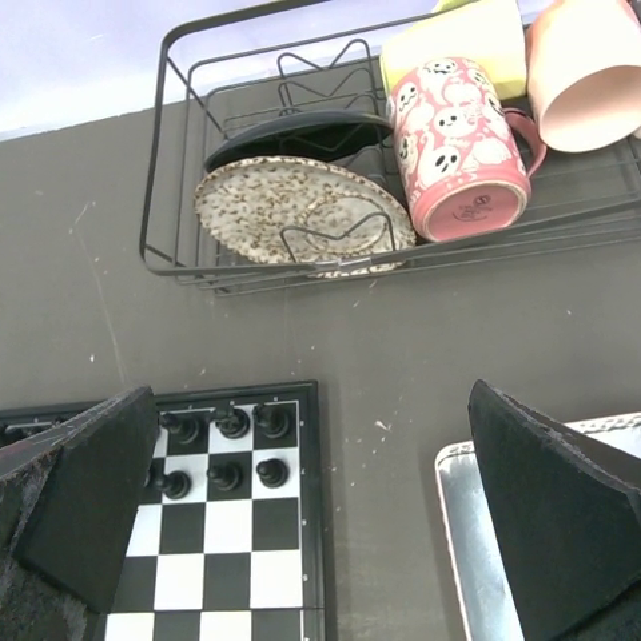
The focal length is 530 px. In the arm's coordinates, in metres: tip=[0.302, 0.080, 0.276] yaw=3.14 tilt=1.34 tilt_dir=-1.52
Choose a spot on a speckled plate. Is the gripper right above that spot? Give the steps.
Speckled plate: pixel (254, 199)
Spot straight below the gripper: (396, 509)
Gap right in the picture ≈ -0.082 m
Gap up in the picture ≈ 0.207 m
Picture right, in the arm's axes = (cos(yaw), sin(yaw)) = (cos(3.14), sin(3.14)) = (-1.000, 0.002)
Picture up, in the arm's axes = (-sin(yaw), cos(yaw)) = (-0.002, -1.000)
Move = gap right * picture right + gap up * picture up = -0.082 * (-1.000, 0.002) + 0.207 * (-0.002, -1.000) = (0.082, -0.207) m
Goal = tip + move = (0.302, 0.080) + (0.082, -0.207) = (0.384, -0.127) m
Length of the move = sqrt(0.082^2 + (-0.207)^2) = 0.223 m
Lined up (within 0.02 m)? 0.223 >= 0.02, so no
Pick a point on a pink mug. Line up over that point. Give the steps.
Pink mug: pixel (465, 176)
Spot straight below the gripper: (396, 509)
Gap right in the picture ≈ 0.068 m
Gap up in the picture ≈ 0.193 m
Picture right, in the arm's axes = (cos(yaw), sin(yaw)) = (cos(3.14), sin(3.14)) = (-1.000, 0.002)
Picture up, in the arm's axes = (-sin(yaw), cos(yaw)) = (-0.002, -1.000)
Move = gap right * picture right + gap up * picture up = 0.068 * (-1.000, 0.002) + 0.193 * (-0.002, -1.000) = (-0.068, -0.193) m
Goal = tip + move = (0.302, 0.080) + (-0.068, -0.193) = (0.234, -0.113) m
Length of the move = sqrt((-0.068)^2 + (-0.193)^2) = 0.205 m
Lined up already (within 0.02 m)? 0.205 >= 0.02, so no
